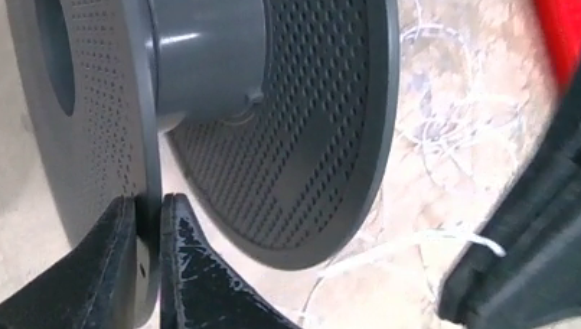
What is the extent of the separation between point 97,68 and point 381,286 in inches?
13.19

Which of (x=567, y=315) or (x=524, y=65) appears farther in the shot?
(x=524, y=65)

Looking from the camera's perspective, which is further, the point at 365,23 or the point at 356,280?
the point at 356,280

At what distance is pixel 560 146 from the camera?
0.154 metres

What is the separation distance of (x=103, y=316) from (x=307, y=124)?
0.103m

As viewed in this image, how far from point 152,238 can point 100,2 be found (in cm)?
5.7

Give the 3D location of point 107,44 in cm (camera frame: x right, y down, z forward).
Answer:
(-4.2, -2.7, 13.5)

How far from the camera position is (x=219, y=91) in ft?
0.577

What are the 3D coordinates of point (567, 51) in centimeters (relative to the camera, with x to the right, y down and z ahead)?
(23.5, -9.9, 57.1)

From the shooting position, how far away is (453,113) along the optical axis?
0.504m

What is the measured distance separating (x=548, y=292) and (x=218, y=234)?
0.225 metres

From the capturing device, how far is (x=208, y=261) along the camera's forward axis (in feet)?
0.327

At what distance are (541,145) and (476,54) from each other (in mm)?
388

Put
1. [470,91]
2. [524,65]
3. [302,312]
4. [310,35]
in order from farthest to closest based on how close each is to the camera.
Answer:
[524,65] > [470,91] > [302,312] > [310,35]

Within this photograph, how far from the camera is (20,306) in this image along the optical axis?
7.6 centimetres

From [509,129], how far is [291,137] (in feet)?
1.358

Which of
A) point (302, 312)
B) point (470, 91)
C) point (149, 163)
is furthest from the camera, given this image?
point (470, 91)

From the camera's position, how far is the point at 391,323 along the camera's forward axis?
17.70 inches

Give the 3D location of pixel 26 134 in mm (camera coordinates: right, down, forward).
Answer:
(-130, -14, 289)

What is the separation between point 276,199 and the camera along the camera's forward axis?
0.189m

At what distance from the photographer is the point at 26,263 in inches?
11.34

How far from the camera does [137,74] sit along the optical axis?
126mm
